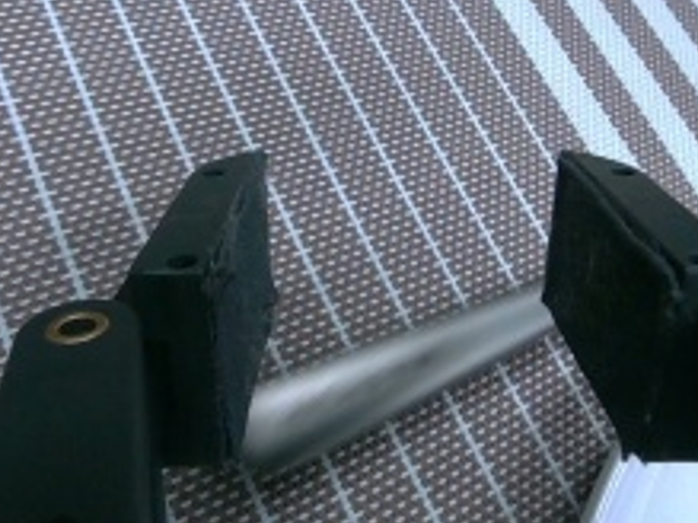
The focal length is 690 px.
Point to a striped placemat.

[176, 27]

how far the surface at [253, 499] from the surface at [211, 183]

approx 5.2 cm

